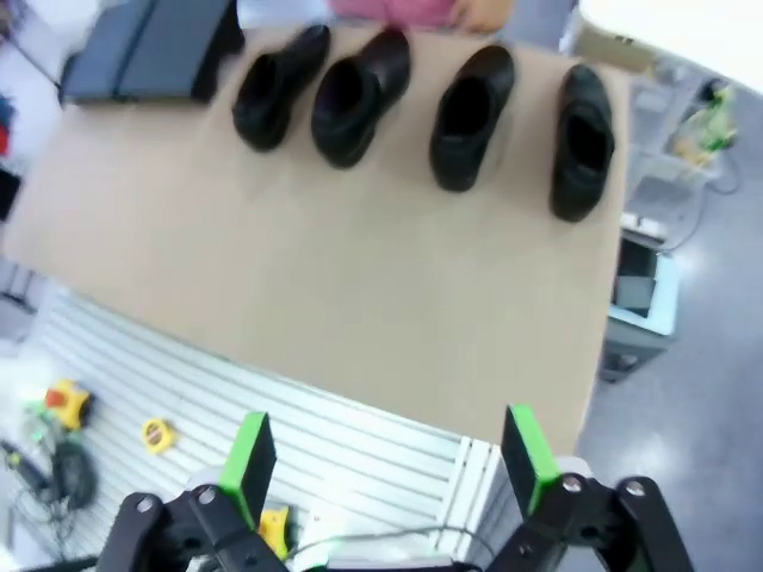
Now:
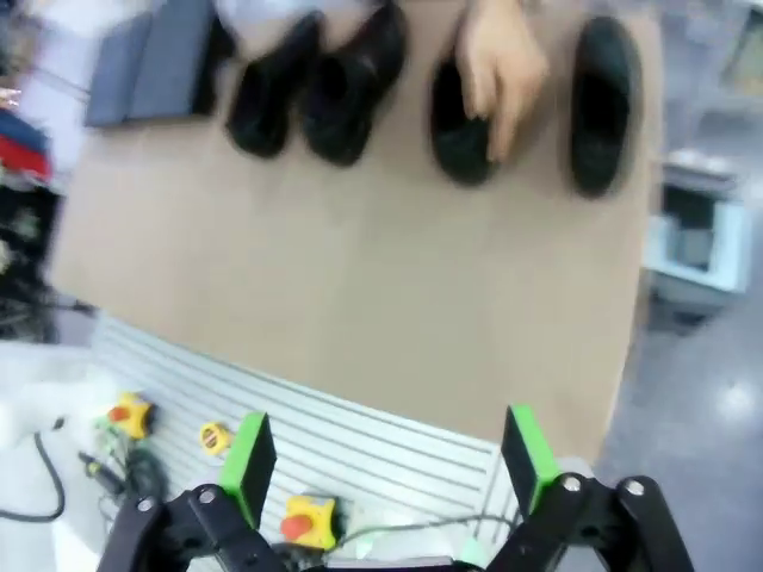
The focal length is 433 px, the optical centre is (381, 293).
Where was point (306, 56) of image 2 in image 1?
[315, 61]
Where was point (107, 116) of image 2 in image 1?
[98, 87]
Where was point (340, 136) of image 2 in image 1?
[345, 138]
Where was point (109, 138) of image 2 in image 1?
[90, 114]
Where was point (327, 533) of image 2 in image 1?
[281, 541]
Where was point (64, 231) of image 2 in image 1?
[25, 201]
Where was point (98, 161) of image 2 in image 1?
[74, 134]
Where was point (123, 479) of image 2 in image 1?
[48, 474]
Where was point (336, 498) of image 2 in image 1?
[290, 506]
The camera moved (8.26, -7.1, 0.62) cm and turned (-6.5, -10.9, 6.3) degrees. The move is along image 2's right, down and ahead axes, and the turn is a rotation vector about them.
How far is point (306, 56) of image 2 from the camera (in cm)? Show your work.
Same point in image 1: (315, 61)
Lens distortion: too large to triangulate
Depth by eye ≈ 58.7 cm
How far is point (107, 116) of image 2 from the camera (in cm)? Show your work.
Same point in image 1: (98, 87)
Lens distortion: too large to triangulate
Depth by eye ≈ 73.1 cm
